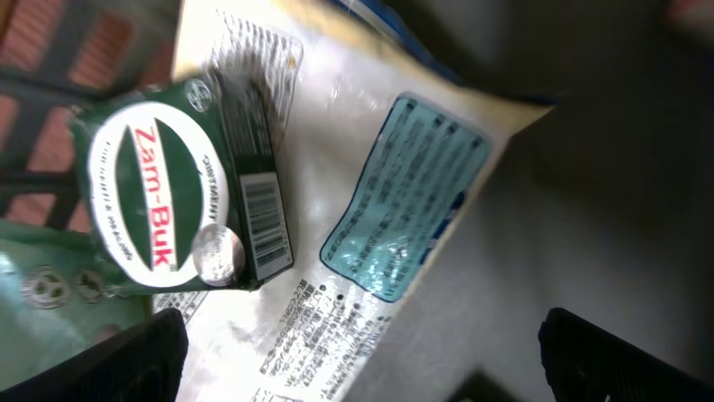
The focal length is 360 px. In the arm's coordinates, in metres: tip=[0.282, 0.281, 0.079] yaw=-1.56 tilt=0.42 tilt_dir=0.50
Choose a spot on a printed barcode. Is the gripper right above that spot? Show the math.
Printed barcode: at (271, 252)
Where the gripper would land: (370, 301)
Gap right in the image: about -0.029 m
Gap up in the image: about 0.017 m
Image right, in the arm's axes = (cos(yaw), sin(yaw)) = (cos(-1.56), sin(-1.56)) = (0.011, -1.000)
Image up, in the arm's axes = (-sin(yaw), cos(yaw)) = (1.000, 0.011)
Move = gap right * image right + gap up * image up = -0.029 * (0.011, -1.000) + 0.017 * (1.000, 0.011) = (0.017, 0.029) m
New position = tip + move = (0.282, 0.281) + (0.017, 0.029) = (0.299, 0.310) m
Length of the move = sqrt(0.017^2 + 0.029^2) = 0.034 m
Lined up (within 0.02 m)? 0.034 >= 0.02, so no
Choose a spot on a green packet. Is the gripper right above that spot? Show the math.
Green packet: at (176, 171)
Where the gripper would land: (370, 301)
Gap right in the image: about -0.057 m
Gap up in the image: about 0.042 m
Image right, in the arm's axes = (cos(yaw), sin(yaw)) = (cos(-1.56), sin(-1.56)) = (0.011, -1.000)
Image up, in the arm's axes = (-sin(yaw), cos(yaw)) = (1.000, 0.011)
Move = gap right * image right + gap up * image up = -0.057 * (0.011, -1.000) + 0.042 * (1.000, 0.011) = (0.041, 0.057) m
New position = tip + move = (0.282, 0.281) + (0.041, 0.057) = (0.323, 0.338) m
Length of the move = sqrt(0.041^2 + 0.057^2) = 0.070 m
Lined up (within 0.02 m)? 0.070 >= 0.02, so no
